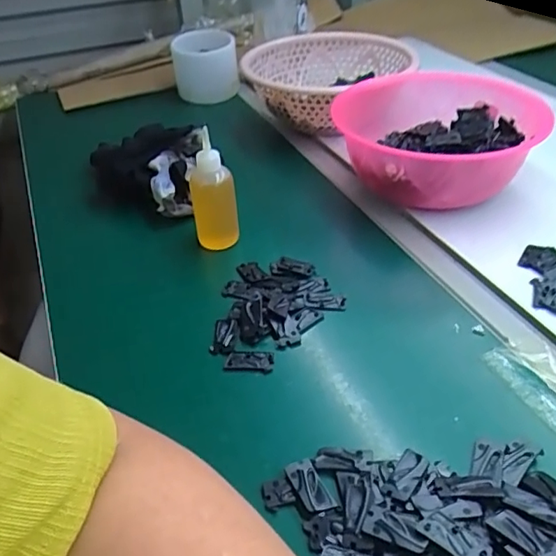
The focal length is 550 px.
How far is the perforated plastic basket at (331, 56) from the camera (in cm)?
66.4
